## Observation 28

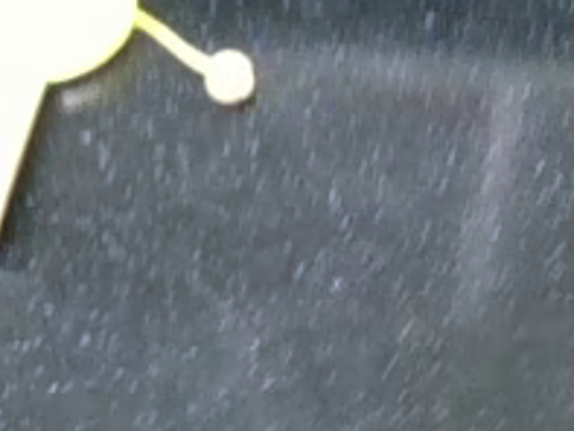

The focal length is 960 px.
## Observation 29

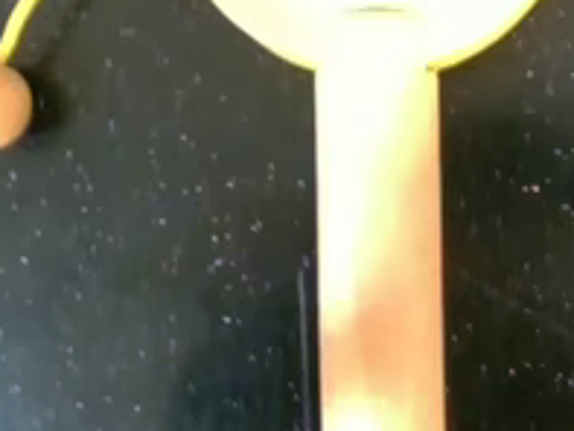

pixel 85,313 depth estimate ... 13.6 cm
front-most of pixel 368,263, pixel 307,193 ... pixel 368,263
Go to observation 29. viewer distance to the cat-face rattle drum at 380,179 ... 10.2 cm
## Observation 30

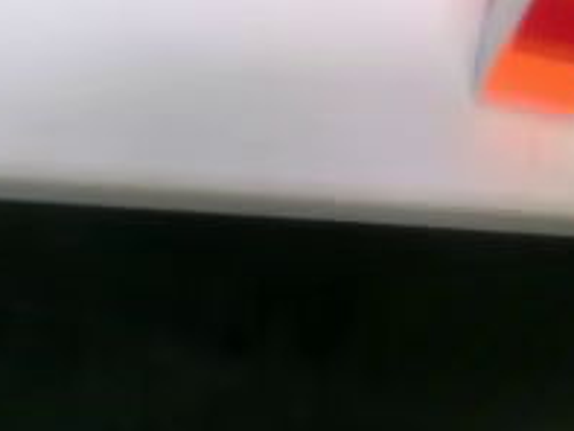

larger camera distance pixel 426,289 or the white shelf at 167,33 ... pixel 426,289
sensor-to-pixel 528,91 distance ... 22.0 cm
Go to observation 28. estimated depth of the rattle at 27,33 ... 25.0 cm
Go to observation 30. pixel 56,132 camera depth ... 21.9 cm
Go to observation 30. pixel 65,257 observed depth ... 29.8 cm
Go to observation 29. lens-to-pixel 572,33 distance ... 12.1 cm
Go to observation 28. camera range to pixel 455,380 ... 22.1 cm
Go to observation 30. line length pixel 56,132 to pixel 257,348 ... 10.1 cm
